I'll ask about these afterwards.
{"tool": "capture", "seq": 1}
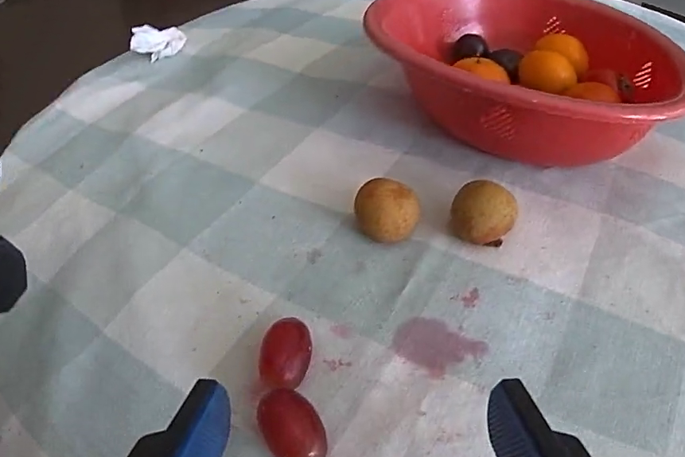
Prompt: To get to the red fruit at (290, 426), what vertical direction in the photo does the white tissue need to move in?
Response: Down.

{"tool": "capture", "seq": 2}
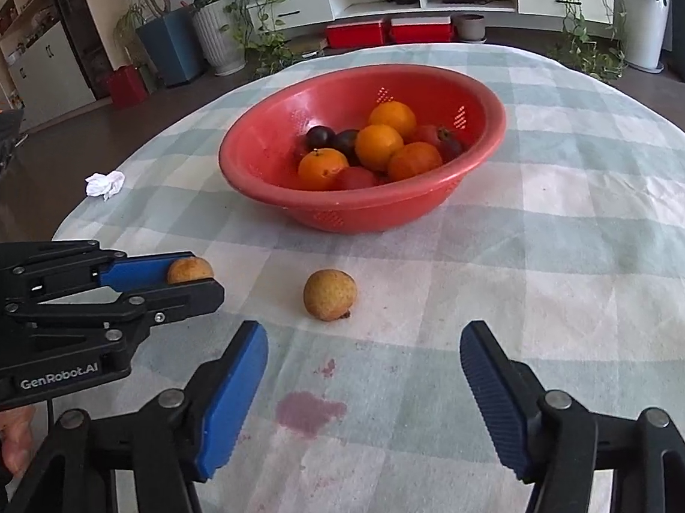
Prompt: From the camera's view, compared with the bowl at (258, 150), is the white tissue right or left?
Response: Left.

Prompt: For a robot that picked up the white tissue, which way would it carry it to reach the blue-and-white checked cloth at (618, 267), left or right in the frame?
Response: Right.

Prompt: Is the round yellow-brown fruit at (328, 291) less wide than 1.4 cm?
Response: No.

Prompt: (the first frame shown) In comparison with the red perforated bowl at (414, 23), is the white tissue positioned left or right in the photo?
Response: Left.

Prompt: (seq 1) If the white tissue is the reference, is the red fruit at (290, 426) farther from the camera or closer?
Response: Closer.

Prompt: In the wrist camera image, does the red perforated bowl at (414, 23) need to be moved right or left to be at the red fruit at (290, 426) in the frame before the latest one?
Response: Left.

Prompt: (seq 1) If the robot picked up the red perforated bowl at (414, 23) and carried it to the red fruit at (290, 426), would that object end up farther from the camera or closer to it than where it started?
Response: Closer.

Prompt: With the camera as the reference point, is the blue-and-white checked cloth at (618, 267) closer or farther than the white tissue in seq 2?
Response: Closer.

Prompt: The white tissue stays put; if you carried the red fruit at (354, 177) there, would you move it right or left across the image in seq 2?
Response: Left.

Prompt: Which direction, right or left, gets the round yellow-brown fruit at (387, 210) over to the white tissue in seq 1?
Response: Left.

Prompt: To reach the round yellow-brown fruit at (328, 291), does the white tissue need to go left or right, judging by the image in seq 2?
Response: Right.

